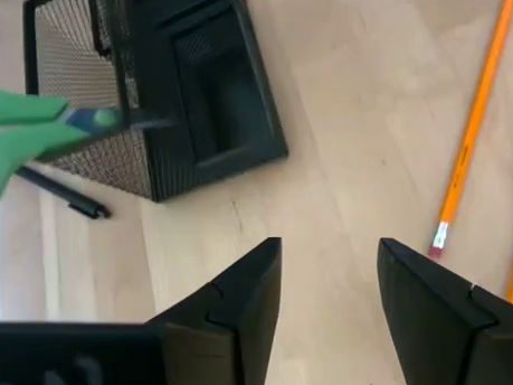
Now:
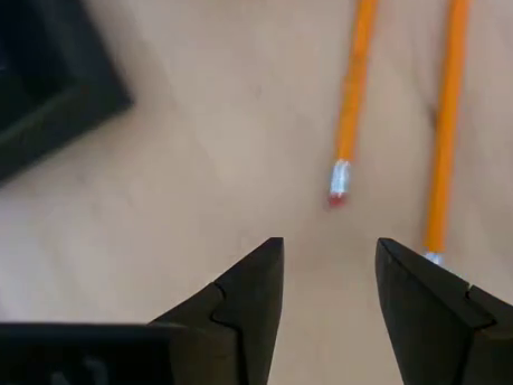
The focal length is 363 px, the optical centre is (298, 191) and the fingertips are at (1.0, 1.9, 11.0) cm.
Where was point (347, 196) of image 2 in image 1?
[444, 251]
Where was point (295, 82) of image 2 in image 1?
[413, 160]
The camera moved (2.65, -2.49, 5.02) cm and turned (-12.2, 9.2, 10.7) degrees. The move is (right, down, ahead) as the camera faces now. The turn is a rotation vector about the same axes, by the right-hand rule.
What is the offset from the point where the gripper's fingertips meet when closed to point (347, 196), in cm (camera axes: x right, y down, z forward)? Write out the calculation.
In image 1: (444, 251)
Lens distortion: small
Without the rotation = (444, 251) rotated by (12.2, -9.2, -10.7) degrees = (380, 151)
Shift in y = 151 - 196 = -45 px
Pixels from centre = 151 - 191 = -40 px
Depth = (focal length × move down - pixels from centre × move ahead) / shift = (363 × (-2.49) - (-40) × 5.02) / (-45) = (-903.87 - (-200.8)) / (-45) = -703.07 / (-45) = 15.6 cm
Right of the camera = (x - centre x) × depth / focal length = (347 - 298) × 15.6 / 363 = 2.1 cm
Down from the camera = (y - centre y) × depth / focal length = (196 - 191) × 15.6 / 363 = 0.2 cm
From the fingertips = (right, down, depth) - fingertips = (2.1, 0.2, 15.6) - (1.0, 1.9, 11.0) = (1.1, -1.7, 4.6) cm
If I closed now, would that point be between the fingertips? no
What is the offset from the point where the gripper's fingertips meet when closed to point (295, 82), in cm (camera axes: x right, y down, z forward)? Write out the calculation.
In image 1: (413, 160)
Lens distortion: small
Without the rotation = (413, 160) rotated by (12.2, -9.2, -10.7) degrees = (340, 66)
Shift in x = 340 - 295 = 45 px
Pixels from centre = 340 - 298 = 42 px
Depth = (focal length × move right - pixels from centre × move ahead) / shift = (363 × 2.65 - 42 × 5.02) / 45 = (961.95 - 210.84) / 45 = 751.11 / 45 = 16.7 cm
Right of the camera = (x - centre x) × depth / focal length = (295 - 298) × 16.7 / 363 = -0.1 cm
Down from the camera = (y - centre y) × depth / focal length = (82 - 191) × 16.7 / 363 = -5.0 cm
From the fingertips = (right, down, depth) - fingertips = (-0.1, -5.0, 16.7) - (1.0, 1.9, 11.0) = (-1.1, -6.9, 5.7) cm
If I closed now, would that point be between the fingertips? no
